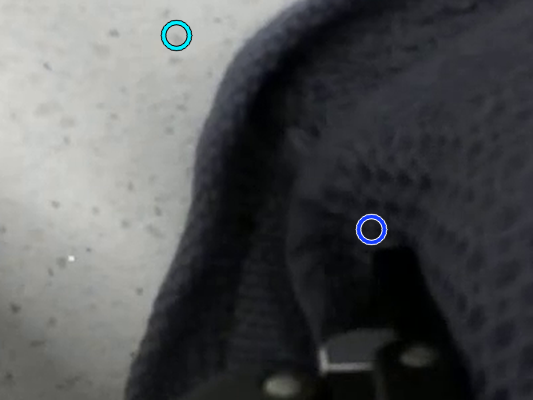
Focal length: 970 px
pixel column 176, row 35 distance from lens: 189 mm
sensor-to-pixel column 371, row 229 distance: 151 mm
